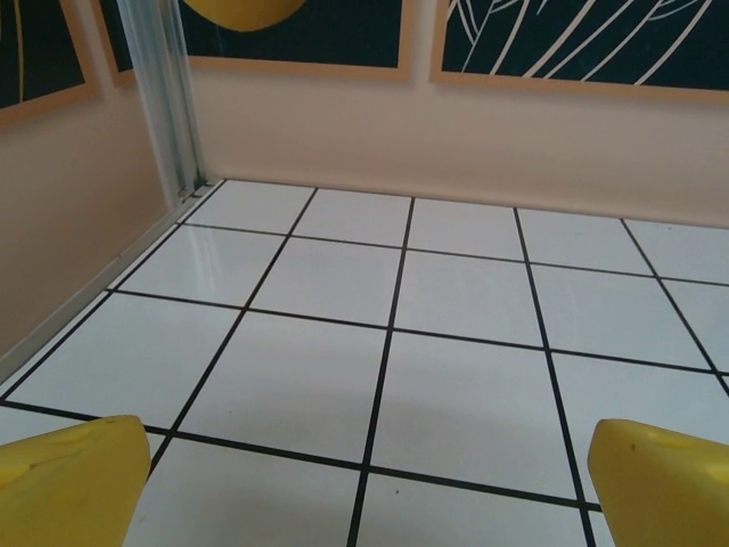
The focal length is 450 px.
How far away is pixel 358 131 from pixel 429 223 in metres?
0.13

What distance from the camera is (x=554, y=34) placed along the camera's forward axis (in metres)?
0.39

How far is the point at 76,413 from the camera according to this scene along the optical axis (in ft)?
0.78

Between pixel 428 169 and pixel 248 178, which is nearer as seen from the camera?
pixel 428 169

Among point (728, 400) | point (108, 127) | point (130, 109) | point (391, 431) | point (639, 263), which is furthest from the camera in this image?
point (130, 109)

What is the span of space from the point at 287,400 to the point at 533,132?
35.0 cm

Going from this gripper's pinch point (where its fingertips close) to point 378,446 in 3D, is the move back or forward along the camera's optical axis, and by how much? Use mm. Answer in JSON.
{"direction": "forward", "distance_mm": 131}

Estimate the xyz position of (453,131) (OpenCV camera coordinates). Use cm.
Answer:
(9.2, -14.5, 45.1)

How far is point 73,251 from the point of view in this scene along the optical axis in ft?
1.17

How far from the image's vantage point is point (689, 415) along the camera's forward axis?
9.57 inches

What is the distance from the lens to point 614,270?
357mm

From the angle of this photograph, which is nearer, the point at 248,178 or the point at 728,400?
the point at 728,400

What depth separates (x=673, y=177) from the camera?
17.05 inches

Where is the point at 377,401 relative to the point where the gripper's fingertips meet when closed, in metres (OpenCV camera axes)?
(0.007, 0.035, 0.154)

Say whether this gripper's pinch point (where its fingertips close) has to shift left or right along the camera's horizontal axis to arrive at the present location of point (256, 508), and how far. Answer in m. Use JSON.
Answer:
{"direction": "left", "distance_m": 0.048}

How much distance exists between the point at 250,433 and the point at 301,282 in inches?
5.19

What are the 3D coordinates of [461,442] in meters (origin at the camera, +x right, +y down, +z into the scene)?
(0.050, 0.084, 0.227)

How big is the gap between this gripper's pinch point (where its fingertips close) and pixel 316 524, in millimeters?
124

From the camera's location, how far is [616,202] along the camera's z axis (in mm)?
455

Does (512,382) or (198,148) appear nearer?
(512,382)

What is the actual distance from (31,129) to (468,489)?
36.9 centimetres

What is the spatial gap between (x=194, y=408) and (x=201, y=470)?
0.04m

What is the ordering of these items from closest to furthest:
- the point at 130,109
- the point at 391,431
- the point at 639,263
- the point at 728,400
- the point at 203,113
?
the point at 391,431, the point at 728,400, the point at 639,263, the point at 130,109, the point at 203,113

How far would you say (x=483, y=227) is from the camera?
40.8cm

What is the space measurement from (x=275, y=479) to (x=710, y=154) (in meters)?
0.47

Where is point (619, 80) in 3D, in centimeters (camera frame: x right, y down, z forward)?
(23.1, -17.6, 40.1)

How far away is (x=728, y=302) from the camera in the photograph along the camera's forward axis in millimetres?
326
